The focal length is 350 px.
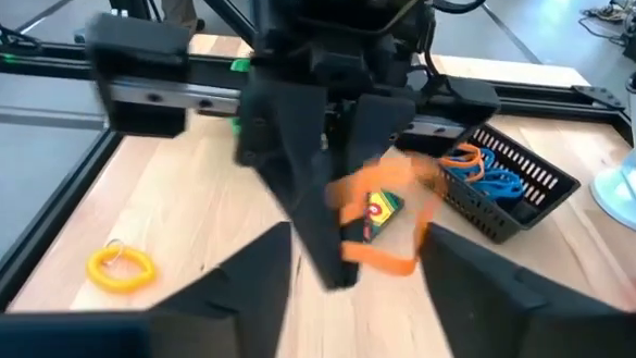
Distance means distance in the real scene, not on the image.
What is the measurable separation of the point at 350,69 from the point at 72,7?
10.903 feet

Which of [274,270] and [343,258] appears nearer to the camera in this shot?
[274,270]

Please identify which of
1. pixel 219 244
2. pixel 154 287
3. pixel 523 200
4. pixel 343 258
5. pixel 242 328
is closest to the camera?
pixel 242 328

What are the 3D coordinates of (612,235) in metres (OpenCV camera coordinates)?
(0.331, 0.063, 0.385)

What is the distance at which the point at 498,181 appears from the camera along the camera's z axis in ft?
1.217

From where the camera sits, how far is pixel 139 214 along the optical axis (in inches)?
14.31

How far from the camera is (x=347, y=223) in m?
0.136

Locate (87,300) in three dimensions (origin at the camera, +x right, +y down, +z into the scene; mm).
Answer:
(-192, 101, 297)

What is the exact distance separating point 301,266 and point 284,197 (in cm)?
19.2

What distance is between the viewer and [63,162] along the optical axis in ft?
5.008

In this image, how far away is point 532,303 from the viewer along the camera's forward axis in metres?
0.060

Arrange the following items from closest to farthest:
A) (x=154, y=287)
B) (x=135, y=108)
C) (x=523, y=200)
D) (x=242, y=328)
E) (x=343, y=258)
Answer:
(x=242, y=328)
(x=343, y=258)
(x=135, y=108)
(x=154, y=287)
(x=523, y=200)

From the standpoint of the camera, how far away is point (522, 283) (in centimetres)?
6.8

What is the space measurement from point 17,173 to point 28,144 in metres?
0.201

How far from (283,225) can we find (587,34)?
4.121 meters

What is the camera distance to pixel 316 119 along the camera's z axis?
141 millimetres

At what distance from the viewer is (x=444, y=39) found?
2793 millimetres

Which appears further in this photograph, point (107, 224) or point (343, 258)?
point (107, 224)

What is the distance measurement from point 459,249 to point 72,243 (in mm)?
367

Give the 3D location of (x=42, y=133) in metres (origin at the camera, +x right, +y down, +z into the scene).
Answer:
(-1.271, -0.211, 1.654)

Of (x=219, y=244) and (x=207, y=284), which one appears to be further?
(x=219, y=244)

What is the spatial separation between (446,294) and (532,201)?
383 millimetres

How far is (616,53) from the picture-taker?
2856 mm
